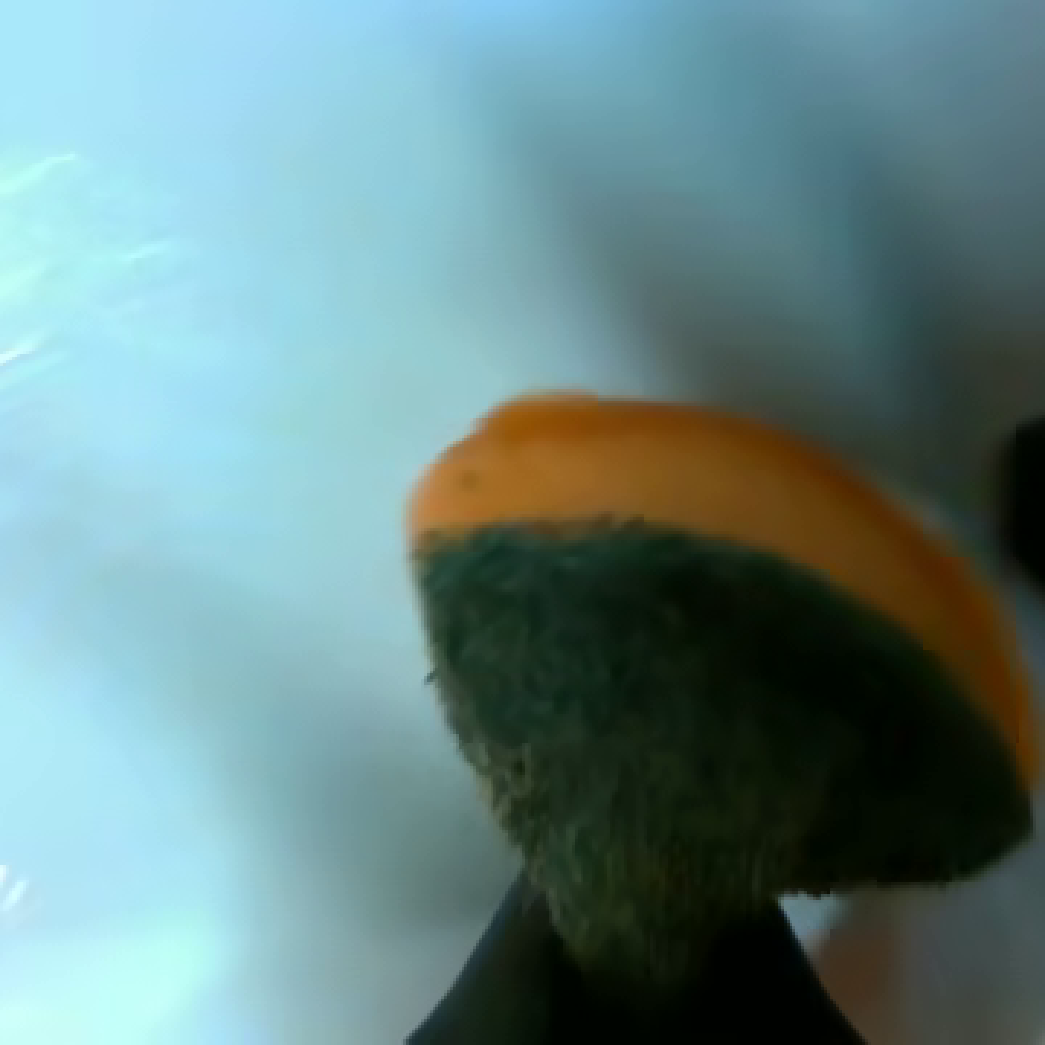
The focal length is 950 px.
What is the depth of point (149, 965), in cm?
9.1
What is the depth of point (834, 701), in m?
0.07
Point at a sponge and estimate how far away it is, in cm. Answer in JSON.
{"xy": [732, 677], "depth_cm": 7.0}
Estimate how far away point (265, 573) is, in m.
0.09
